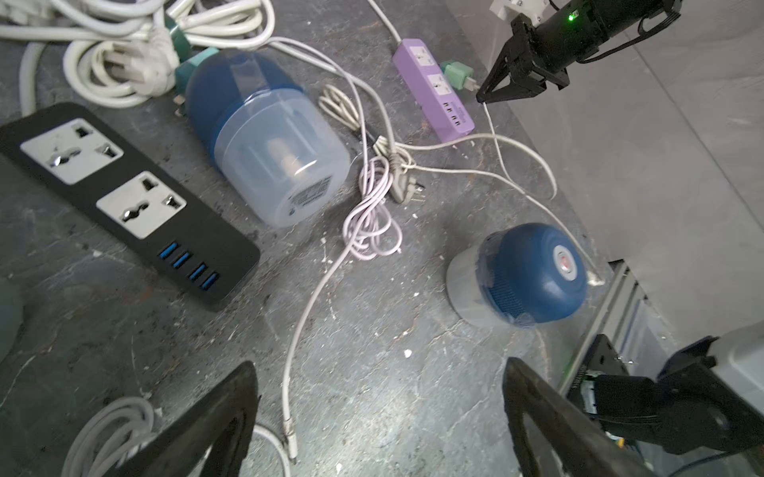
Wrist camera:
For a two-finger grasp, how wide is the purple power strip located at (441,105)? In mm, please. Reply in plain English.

From the image, the width of the purple power strip located at (441,105) is estimated at 54 mm.

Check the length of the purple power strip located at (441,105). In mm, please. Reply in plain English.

Lengthwise, the purple power strip located at (441,105) comes in at around 159 mm.

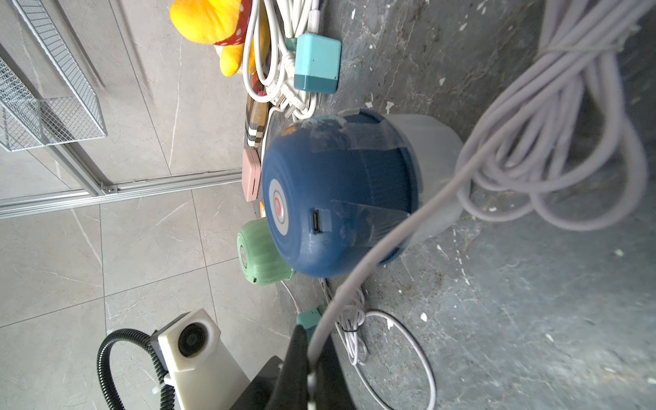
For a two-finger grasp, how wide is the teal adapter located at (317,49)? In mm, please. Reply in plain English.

From the image, the width of the teal adapter located at (317,49) is estimated at 43 mm.

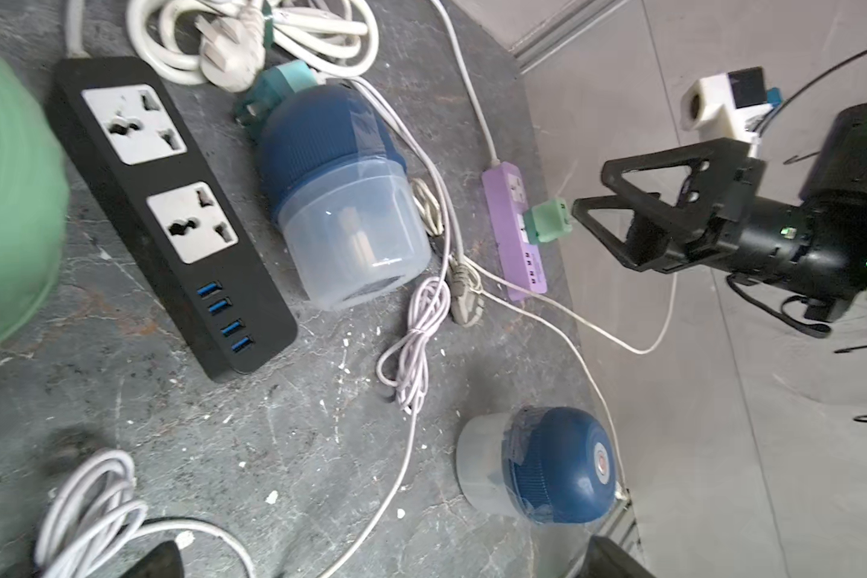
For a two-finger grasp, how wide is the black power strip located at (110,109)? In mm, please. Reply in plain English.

From the image, the width of the black power strip located at (110,109) is estimated at 55 mm.

